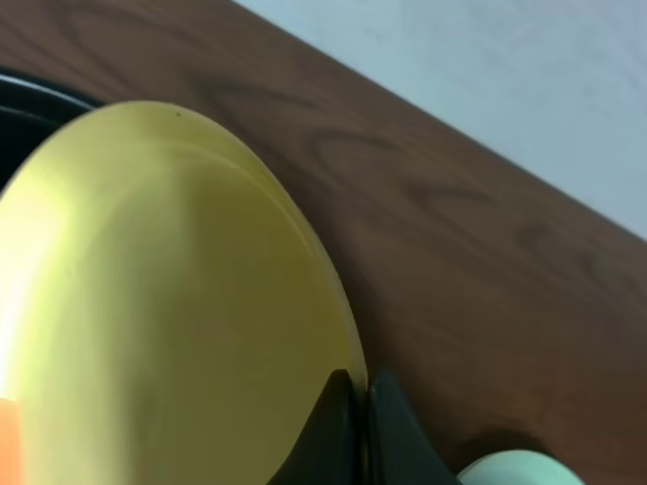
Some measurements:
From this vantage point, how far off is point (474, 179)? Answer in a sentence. The camera is 46.1 cm from point (474, 179).
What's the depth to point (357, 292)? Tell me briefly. Approximately 34.7 cm.
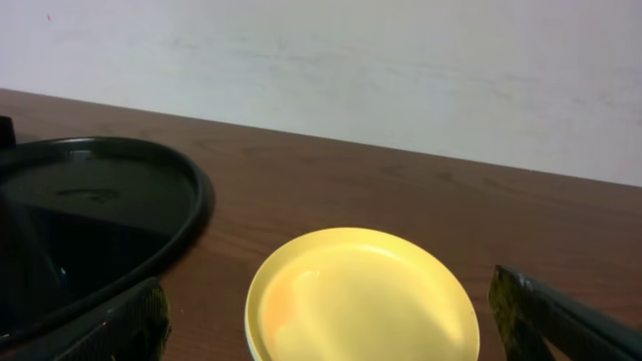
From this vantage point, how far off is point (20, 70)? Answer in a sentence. The camera is 70.1 cm from point (20, 70).
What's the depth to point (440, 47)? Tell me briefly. Approximately 51.3 cm.
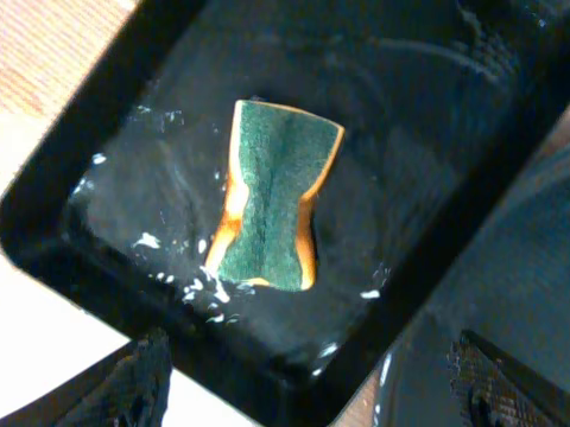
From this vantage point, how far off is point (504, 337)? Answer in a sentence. The camera is 22.6 cm from point (504, 337).
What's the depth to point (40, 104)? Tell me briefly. Approximately 21.6 cm.
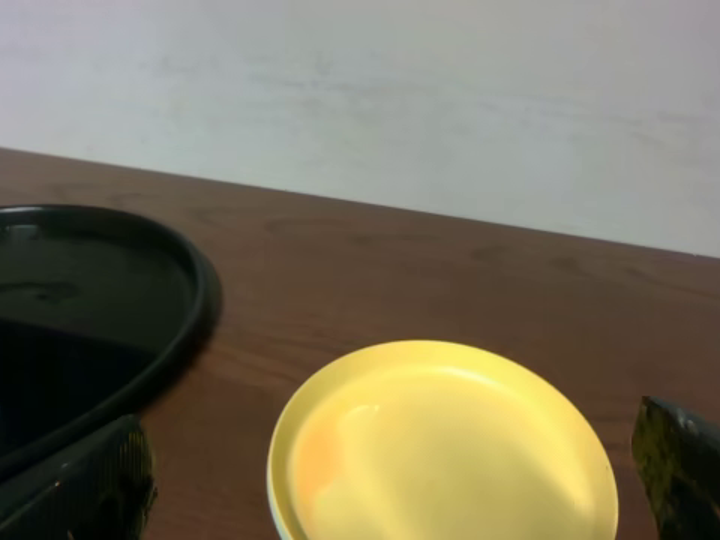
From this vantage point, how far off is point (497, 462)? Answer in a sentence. The camera is 28.6 cm from point (497, 462).
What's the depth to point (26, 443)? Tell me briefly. Approximately 28.6 cm.
